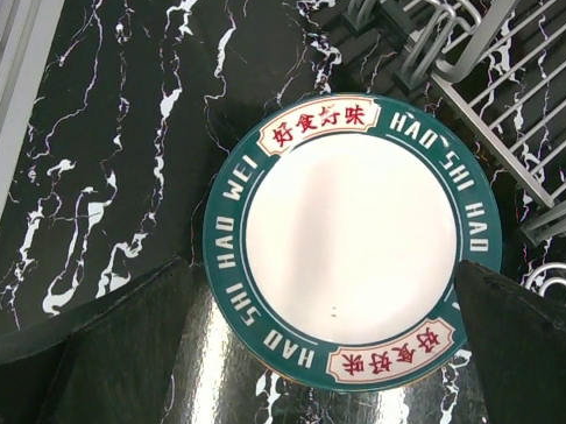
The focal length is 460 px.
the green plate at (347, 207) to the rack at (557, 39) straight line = 10.7 in
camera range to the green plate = 12.6 in
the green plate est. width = 7.8 in
